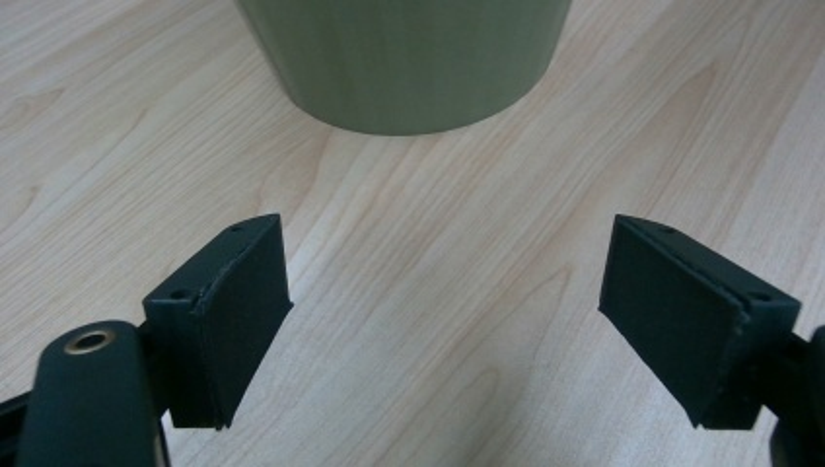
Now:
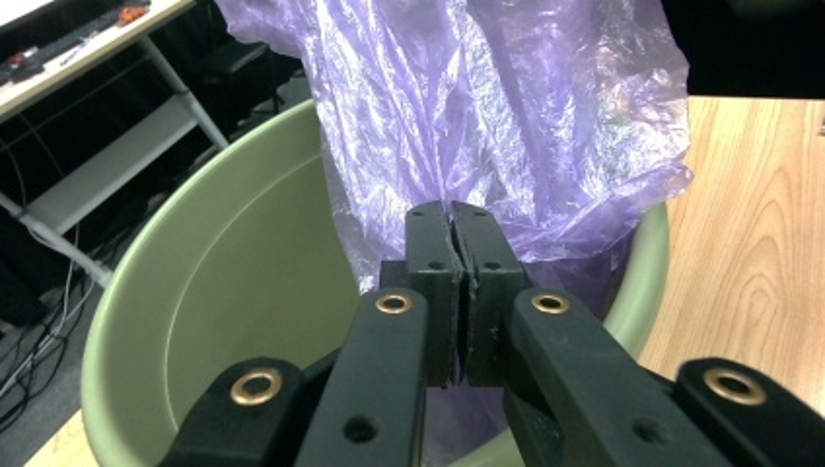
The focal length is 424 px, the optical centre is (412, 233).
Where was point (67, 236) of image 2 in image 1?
out of view
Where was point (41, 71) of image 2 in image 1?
out of view
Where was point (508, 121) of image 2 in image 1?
out of view
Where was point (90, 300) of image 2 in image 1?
out of view
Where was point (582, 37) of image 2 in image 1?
out of view
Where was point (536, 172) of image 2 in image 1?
out of view
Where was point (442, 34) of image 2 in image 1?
out of view
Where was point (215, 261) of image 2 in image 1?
out of view
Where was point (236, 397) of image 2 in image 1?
on the gripper
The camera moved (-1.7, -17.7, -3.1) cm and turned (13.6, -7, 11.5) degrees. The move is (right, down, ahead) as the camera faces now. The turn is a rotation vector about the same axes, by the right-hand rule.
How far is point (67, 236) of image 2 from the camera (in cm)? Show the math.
In image 1: out of view, so can't triangulate
Estimated depth ≈ 164.3 cm
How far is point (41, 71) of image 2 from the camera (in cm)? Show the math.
In image 1: out of view, so can't triangulate
Estimated depth ≈ 120.0 cm
